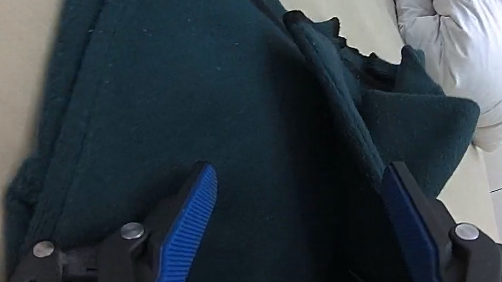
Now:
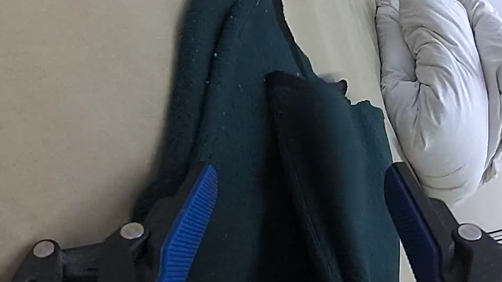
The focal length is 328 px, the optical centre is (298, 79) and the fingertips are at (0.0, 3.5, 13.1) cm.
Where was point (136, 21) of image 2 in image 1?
out of view
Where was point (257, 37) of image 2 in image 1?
out of view
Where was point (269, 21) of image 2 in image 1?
out of view
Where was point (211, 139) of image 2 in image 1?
[87, 95]
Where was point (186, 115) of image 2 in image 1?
[57, 71]
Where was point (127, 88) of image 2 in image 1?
out of view
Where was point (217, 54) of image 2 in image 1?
out of view
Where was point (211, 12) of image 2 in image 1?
out of view
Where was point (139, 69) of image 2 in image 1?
[11, 32]
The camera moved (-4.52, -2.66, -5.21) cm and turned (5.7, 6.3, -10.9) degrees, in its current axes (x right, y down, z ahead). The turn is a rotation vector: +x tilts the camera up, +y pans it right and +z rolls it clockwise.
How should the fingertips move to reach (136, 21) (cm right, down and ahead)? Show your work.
In image 1: out of view, so can't triangulate
Depth by eye ≈ 13.5 cm
Right of the camera ≈ -7.4 cm
Down from the camera ≈ -2.7 cm
From the fingertips = (right, down, depth) − fingertips = (-7.4, -2.7, 13.5) − (0.0, 3.5, 13.1) = (-7.4, -6.2, 0.4) cm
Is that point where the fingertips would close? no
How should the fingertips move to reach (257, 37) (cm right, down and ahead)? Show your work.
In image 1: out of view, so can't triangulate
Depth by eye ≈ 20.5 cm
Right of the camera = (x − centre x) × depth / focal length = (257 − 298) × 20.5 / 328 = -2.6 cm
Down from the camera = (y − centre y) × depth / focal length = (37 − 79) × 20.5 / 328 = -2.6 cm
From the fingertips = (right, down, depth) − fingertips = (-2.6, -2.6, 20.5) − (0.0, 3.5, 13.1) = (-2.6, -6.1, 7.4) cm
Is that point where the fingertips would close? no
